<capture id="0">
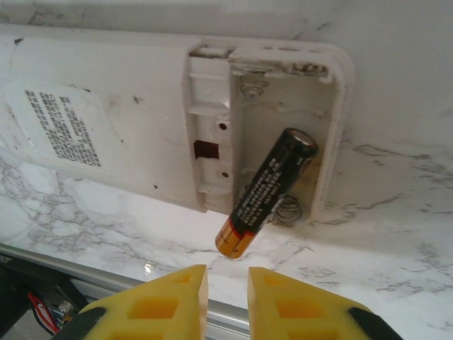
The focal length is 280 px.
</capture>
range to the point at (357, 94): 3 inches
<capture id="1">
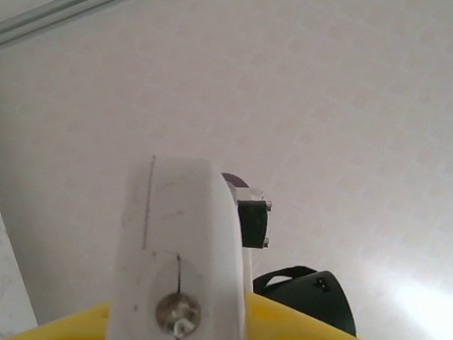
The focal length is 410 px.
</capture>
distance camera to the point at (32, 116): 30 inches
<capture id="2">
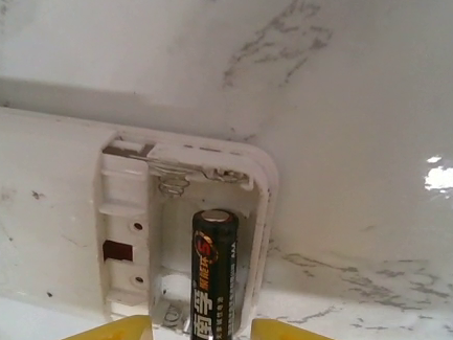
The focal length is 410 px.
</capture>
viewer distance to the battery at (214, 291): 4 inches
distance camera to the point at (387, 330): 4 inches
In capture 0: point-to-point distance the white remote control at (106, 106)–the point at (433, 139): 3 inches
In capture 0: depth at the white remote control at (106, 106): 3 inches
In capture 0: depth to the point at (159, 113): 3 inches
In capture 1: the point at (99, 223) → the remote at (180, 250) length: 29 inches
